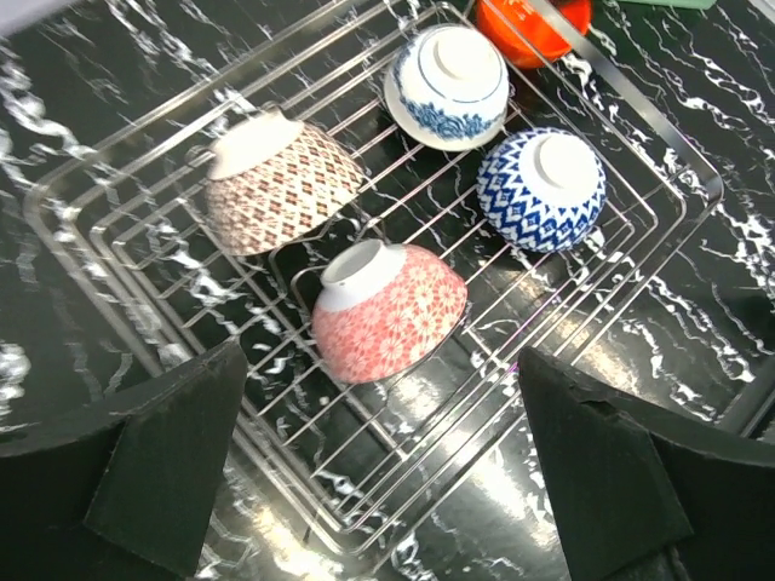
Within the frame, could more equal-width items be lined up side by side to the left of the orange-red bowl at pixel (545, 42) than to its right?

Yes.

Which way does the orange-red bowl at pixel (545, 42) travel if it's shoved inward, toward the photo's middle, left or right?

Left.

